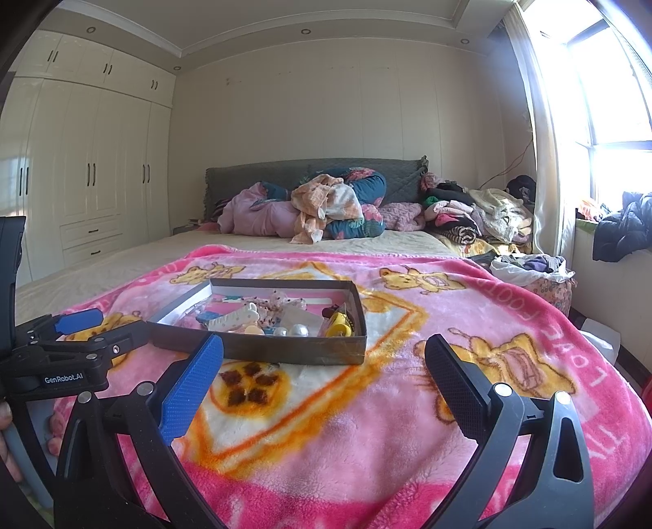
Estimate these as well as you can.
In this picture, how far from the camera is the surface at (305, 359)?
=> Close to 0.28m.
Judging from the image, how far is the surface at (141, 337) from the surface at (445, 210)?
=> Looks like 1.78m.
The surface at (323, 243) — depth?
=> Close to 1.22m.
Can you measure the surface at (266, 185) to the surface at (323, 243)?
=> Roughly 1.18m.
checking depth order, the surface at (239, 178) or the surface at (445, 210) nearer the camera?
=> The surface at (445, 210) is closest.
